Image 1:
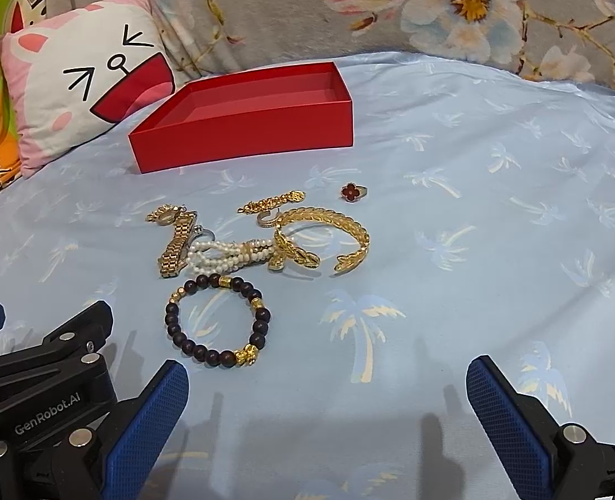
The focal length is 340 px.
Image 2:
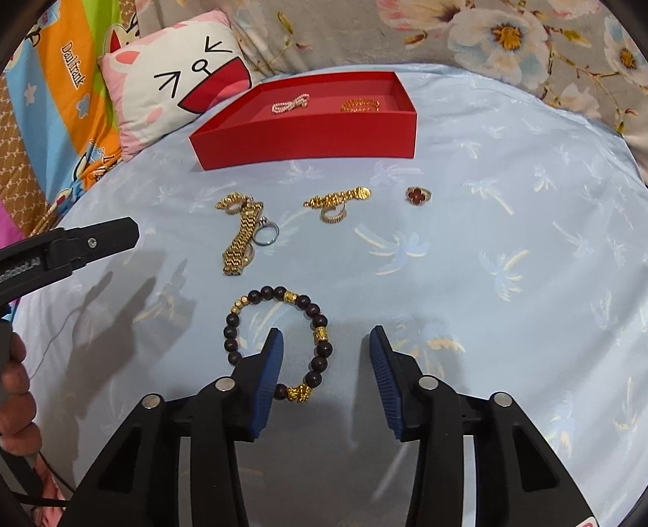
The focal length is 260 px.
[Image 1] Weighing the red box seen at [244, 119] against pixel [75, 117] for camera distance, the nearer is the red box seen at [244, 119].
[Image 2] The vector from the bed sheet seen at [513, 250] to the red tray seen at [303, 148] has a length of 20.9 centimeters.
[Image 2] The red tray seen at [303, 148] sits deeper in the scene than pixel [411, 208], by 5.7 centimeters.
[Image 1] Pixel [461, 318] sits 16.5 centimeters from the camera.
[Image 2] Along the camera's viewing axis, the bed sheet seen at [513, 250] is 14.7 centimeters out.
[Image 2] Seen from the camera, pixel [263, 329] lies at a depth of 13.8 centimeters.
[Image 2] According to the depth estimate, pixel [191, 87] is 40.1 centimeters from the camera.
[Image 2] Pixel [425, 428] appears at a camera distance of 5.9 centimeters.
